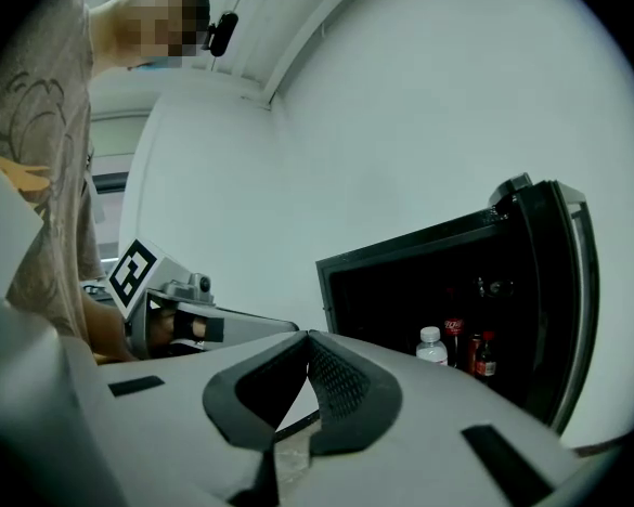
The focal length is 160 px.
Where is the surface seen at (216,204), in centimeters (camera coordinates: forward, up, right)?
(79.0, 26.9, -55.6)

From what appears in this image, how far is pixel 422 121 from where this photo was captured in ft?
1.441

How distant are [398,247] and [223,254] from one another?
0.794m

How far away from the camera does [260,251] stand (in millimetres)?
877

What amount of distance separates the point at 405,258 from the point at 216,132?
4.438 ft

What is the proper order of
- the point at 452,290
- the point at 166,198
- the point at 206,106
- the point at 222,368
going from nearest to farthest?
the point at 222,368, the point at 452,290, the point at 166,198, the point at 206,106

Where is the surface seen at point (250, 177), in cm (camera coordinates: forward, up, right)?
(94.9, 49.4, -42.7)

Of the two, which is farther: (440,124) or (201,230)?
(201,230)

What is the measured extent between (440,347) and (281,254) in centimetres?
84.2

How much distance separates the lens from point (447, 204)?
439mm

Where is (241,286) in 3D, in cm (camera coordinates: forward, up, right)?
(77.3, -17.0, -38.1)

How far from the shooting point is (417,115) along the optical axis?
44.4 centimetres

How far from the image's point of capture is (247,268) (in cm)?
81.5

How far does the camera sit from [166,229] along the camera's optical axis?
0.623m

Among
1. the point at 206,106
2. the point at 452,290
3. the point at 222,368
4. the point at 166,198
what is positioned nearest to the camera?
the point at 222,368

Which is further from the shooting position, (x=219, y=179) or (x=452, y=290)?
(x=219, y=179)

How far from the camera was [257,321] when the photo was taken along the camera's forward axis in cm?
13.8

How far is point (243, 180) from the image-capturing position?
0.913 meters

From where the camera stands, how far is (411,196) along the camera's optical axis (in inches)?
20.64

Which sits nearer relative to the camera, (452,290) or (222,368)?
(222,368)

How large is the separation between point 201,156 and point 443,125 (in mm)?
1233

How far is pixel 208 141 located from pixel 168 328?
48.50 inches

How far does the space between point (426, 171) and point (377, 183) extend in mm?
195
